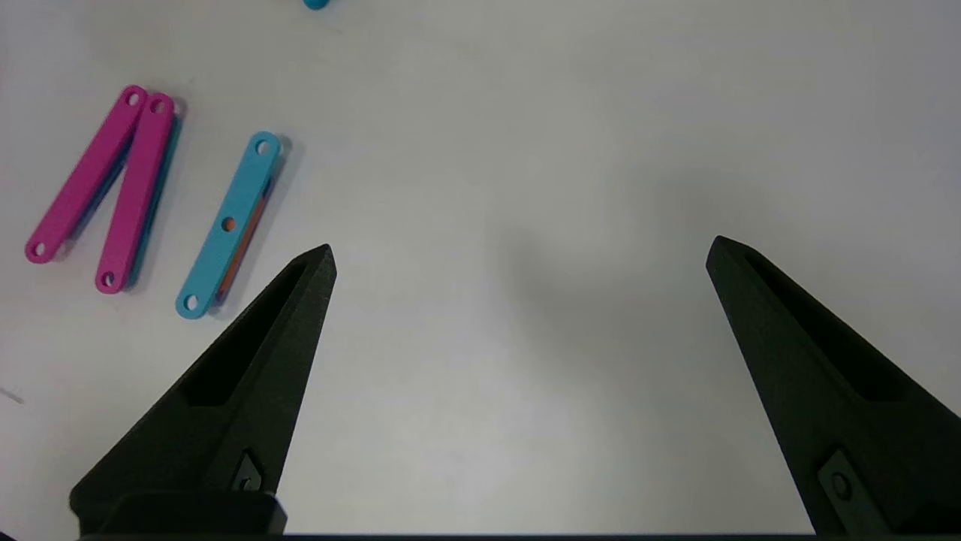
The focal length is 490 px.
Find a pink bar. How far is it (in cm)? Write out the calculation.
Pixel: (145, 158)
Edge pixels: (108, 293), (163, 94)
Size in the image = √((163 − 108)² + (293 − 94)²) = 206 px
Real size ≈ 12.9 cm
Depth = focal length × real size ÷ size in the image = 490 × 12.9 ÷ 206 = 30.7 cm
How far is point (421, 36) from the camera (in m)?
0.30
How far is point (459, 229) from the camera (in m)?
0.28
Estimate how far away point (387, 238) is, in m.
0.28
